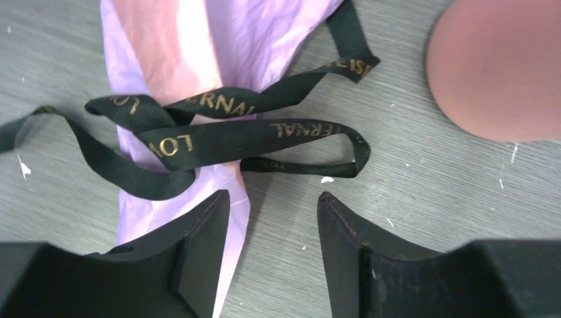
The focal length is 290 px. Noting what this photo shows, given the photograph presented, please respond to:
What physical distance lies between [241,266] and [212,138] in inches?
5.73

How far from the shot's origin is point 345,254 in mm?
87

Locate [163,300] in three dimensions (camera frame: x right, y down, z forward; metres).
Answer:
(-0.026, 0.031, 0.065)

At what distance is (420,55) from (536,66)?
0.352ft

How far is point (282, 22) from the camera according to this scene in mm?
210

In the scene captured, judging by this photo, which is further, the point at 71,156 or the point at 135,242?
the point at 71,156

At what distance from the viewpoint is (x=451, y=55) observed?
0.188m

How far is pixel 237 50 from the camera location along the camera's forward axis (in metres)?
0.225

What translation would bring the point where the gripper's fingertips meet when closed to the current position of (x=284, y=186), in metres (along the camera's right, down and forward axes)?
(0.009, 0.003, 0.098)

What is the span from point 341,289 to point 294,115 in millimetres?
170

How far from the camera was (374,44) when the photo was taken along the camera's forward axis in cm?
23.4

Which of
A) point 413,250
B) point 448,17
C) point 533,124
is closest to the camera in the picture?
point 413,250

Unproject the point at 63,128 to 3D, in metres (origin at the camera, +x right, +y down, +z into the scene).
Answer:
(-0.195, -0.031, 0.259)

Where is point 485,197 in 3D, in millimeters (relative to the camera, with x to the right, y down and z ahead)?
(174, 29, 235)

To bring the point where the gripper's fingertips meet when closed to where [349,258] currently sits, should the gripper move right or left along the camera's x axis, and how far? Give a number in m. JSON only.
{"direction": "right", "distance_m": 0.024}

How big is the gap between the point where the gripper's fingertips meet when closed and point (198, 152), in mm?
46

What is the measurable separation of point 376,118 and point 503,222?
0.449 feet

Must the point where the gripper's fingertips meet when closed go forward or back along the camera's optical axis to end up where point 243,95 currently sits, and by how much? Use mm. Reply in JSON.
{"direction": "forward", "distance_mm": 25}

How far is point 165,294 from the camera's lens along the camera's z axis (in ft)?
0.214

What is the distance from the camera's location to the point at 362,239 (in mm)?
82

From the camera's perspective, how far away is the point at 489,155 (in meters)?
0.233

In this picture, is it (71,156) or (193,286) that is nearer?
(193,286)

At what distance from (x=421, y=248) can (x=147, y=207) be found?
17.5 centimetres

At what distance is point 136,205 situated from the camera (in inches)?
7.83

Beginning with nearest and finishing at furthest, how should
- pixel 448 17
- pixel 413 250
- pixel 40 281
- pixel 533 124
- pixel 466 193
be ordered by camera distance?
pixel 40 281
pixel 413 250
pixel 533 124
pixel 448 17
pixel 466 193

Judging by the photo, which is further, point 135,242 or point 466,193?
point 466,193

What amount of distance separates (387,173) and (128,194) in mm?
205
